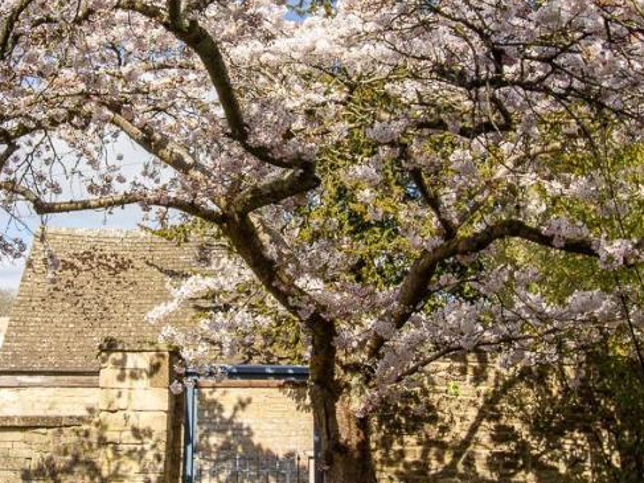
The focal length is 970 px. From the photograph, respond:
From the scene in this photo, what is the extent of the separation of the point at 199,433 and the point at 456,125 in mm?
6951

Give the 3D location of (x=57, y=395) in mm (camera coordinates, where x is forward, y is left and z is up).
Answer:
(16228, 4466, -2574)

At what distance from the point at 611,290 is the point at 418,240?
1855 mm

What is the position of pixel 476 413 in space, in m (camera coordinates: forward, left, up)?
(9.55, -1.44, -1.62)

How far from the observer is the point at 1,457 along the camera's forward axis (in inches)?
351

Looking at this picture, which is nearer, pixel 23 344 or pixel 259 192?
pixel 259 192

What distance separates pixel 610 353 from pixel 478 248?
199cm

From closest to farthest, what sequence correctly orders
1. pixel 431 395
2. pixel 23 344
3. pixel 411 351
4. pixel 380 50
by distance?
pixel 380 50 → pixel 411 351 → pixel 431 395 → pixel 23 344

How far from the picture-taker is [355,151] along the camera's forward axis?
7614 mm

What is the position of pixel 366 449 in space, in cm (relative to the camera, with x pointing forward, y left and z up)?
(777, -33, -161)

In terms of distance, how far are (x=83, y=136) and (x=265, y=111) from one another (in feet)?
6.72

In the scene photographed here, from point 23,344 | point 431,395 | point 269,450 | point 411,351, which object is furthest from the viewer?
point 23,344

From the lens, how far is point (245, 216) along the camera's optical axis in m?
6.66

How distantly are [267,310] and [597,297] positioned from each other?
11.7ft

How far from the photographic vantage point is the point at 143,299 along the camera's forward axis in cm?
1690

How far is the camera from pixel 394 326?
743 centimetres

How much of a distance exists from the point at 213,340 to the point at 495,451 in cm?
300

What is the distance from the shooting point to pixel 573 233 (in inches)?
274

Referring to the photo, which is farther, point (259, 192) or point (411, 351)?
point (411, 351)

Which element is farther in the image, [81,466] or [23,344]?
[23,344]

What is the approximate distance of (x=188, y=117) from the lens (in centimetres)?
719

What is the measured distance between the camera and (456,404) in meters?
9.58

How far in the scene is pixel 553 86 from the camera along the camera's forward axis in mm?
5798
